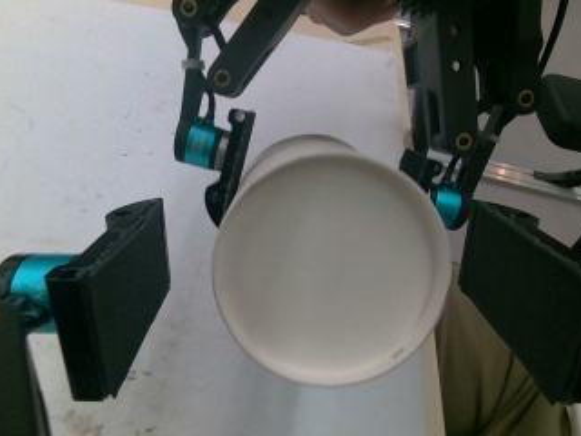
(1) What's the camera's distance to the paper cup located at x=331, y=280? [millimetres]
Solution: ~94mm
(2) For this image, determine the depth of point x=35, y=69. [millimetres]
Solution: ~350mm
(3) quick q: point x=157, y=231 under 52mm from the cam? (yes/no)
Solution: no
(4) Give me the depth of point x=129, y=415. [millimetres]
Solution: ~196mm
